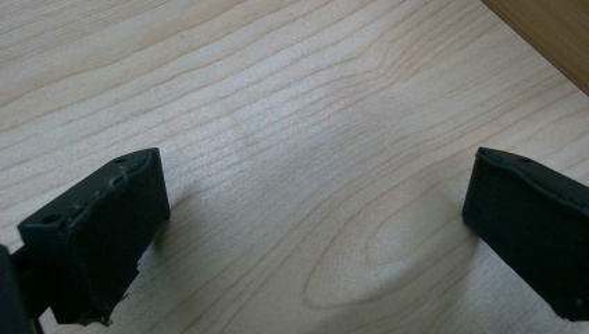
1. what depth is the point at (22, 130) at
10.3 cm.
2. Compute the depth of the spot @ (552, 32) in camera coordinates.
11.2 cm.
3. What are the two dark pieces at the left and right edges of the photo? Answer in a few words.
The gripper's fingers
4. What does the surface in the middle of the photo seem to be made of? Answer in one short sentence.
It seems to be made of wood or a wood-look laminate.
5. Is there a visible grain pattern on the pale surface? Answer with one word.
Yes
6. The point at (489, 20) and the point at (561, 166): which is further from the camera?
The point at (489, 20).
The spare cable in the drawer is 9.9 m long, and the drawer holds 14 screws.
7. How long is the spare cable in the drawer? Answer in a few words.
9.9 m
